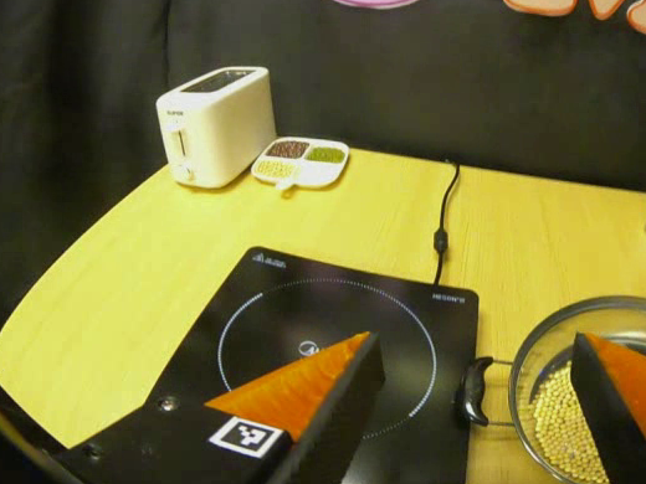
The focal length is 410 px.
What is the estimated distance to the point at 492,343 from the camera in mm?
395

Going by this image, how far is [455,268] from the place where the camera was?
49.1 cm

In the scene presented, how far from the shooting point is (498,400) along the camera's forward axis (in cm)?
33.8

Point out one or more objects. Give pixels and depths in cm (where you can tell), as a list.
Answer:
- white toaster (215, 123): 56.5 cm
- small divided dish (300, 163): 68.0 cm
- cord (440, 231)
- induction cooktop (306, 313): 39.4 cm

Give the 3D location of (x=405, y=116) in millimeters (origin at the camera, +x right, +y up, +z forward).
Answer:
(141, 256, 668)

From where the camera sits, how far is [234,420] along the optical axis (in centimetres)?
10.0

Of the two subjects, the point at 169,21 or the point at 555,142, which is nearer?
the point at 555,142

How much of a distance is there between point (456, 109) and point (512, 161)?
16.0cm

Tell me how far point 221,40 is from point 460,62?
47.3 cm

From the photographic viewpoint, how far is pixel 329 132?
0.747 meters

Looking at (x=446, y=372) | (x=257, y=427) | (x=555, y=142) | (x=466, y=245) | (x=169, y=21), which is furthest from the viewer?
(x=169, y=21)

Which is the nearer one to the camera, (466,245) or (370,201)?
(466,245)

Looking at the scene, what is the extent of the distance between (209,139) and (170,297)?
0.263 meters

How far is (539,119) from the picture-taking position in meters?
0.580

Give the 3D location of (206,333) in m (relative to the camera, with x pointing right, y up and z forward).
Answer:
(-0.122, -0.104, 0.381)

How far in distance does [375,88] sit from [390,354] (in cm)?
51.8

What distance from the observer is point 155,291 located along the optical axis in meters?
0.479

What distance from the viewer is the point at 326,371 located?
138mm
